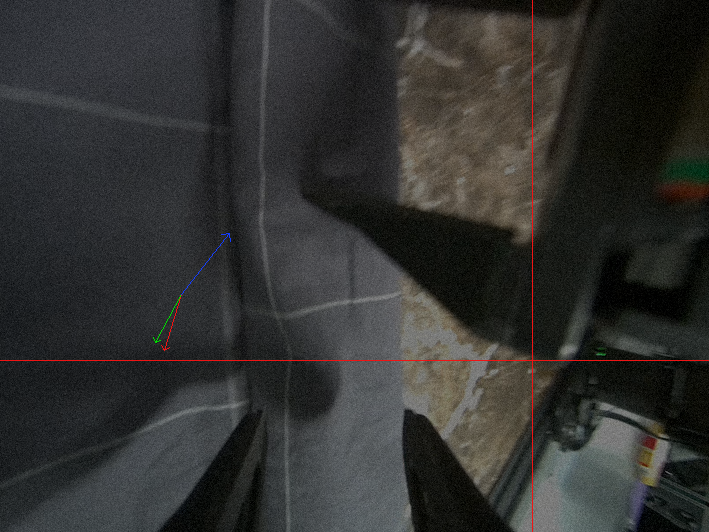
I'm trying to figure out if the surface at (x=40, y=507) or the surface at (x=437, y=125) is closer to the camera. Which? surface at (x=40, y=507)
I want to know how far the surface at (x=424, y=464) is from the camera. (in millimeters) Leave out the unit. 75
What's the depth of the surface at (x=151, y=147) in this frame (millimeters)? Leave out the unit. 89
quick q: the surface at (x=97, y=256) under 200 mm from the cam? Yes.
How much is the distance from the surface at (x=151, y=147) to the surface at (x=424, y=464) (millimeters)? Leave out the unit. 114
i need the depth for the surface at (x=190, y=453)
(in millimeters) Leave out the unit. 116
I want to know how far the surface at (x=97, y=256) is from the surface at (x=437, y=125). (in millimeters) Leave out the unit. 183
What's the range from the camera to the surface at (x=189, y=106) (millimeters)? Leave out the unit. 92
